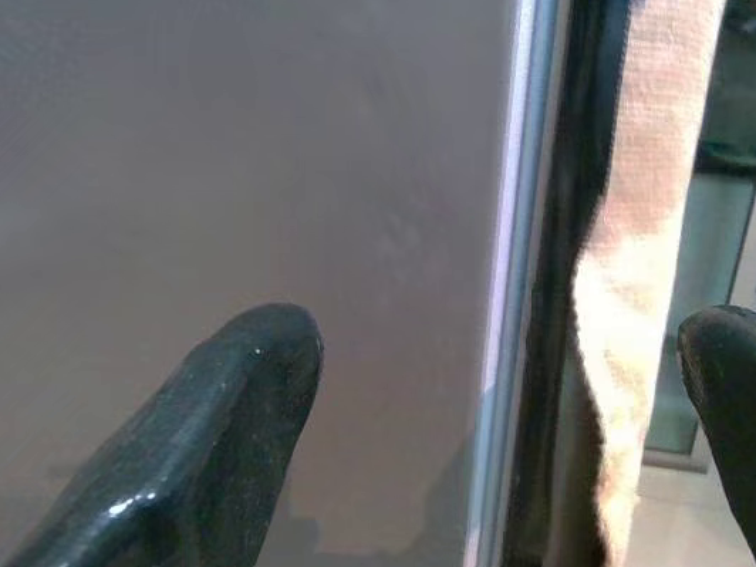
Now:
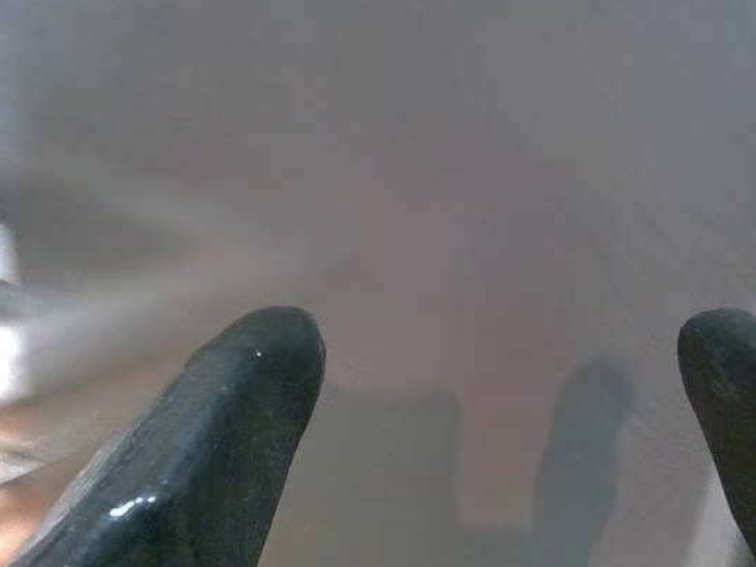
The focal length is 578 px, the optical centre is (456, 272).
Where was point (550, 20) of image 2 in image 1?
out of view
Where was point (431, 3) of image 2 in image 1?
out of view
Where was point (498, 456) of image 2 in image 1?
[222, 323]
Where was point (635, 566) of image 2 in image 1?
[392, 406]
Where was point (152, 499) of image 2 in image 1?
on the gripper
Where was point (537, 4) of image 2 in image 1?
out of view
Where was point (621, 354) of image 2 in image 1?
[328, 148]
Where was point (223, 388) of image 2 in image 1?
on the gripper
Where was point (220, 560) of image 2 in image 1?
on the gripper
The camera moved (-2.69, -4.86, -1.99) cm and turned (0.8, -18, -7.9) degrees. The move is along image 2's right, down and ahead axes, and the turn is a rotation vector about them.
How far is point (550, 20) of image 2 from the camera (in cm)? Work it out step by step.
Match in image 1: out of view, so can't triangulate
Depth ~ 13.7 cm
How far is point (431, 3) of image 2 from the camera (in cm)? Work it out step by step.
Match in image 1: out of view, so can't triangulate
Depth ~ 15.2 cm
